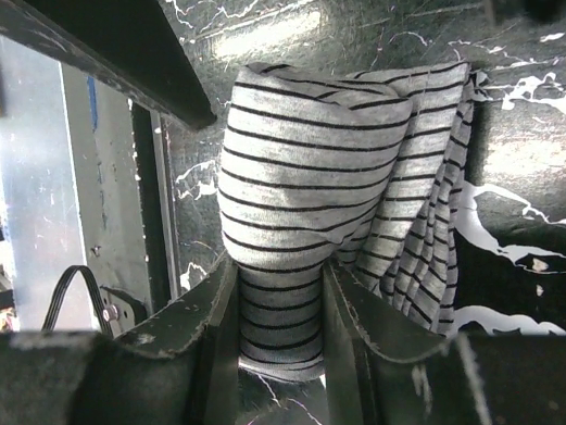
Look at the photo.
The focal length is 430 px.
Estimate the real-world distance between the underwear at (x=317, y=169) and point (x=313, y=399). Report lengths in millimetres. 127
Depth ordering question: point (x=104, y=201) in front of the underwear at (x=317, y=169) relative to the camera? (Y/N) N
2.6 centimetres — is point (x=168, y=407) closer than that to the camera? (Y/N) N
